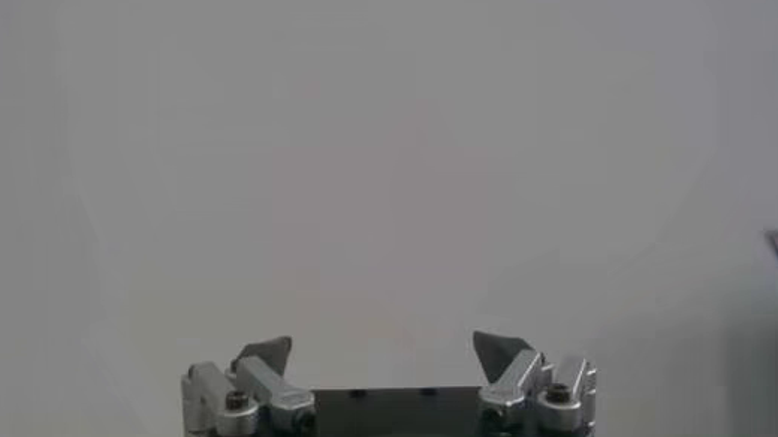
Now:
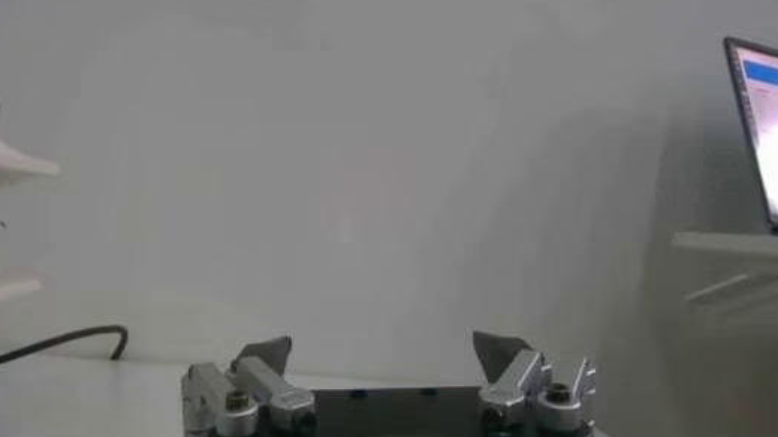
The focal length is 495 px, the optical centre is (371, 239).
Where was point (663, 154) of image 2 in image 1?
[725, 359]
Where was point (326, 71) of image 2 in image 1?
[327, 312]
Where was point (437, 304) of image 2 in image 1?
out of view
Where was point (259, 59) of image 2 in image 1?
[252, 307]
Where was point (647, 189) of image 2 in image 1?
[715, 403]
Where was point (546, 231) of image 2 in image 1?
out of view
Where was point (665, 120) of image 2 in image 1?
[717, 319]
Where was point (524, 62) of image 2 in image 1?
[545, 275]
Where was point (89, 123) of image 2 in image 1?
[63, 399]
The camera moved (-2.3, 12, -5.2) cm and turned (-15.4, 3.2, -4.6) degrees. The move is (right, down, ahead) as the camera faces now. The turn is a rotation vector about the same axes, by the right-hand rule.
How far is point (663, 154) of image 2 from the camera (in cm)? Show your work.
Same point in image 1: (725, 359)
Lens distortion: small
Corrected for the turn = (725, 359) rotated by (15.4, -3.2, 4.6) degrees = (669, 247)
Disparity in y = 247 - 154 = 93 px
Pixels from centre = 247 - 239 = 8 px
Depth = (focal length × move down - pixels from centre × move ahead) / disparity = (495 × 12 - 8 × (-5.2)) / 93 = (5940 - (-41.6)) / 93 = 5981.6 / 93 = 64.3 cm
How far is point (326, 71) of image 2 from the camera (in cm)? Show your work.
Same point in image 1: (327, 312)
Lens distortion: small
Corrected for the turn = (327, 312) rotated by (15.4, -3.2, 4.6) degrees = (299, 173)
Disparity in y = 173 - 71 = 102 px
Pixels from centre = 173 - 239 = -66 px
Depth = (focal length × move down - pixels from centre × move ahead) / disparity = (495 × 12 - (-66) × (-5.2)) / 102 = (5940 - 343.2) / 102 = 5596.8 / 102 = 54.9 cm
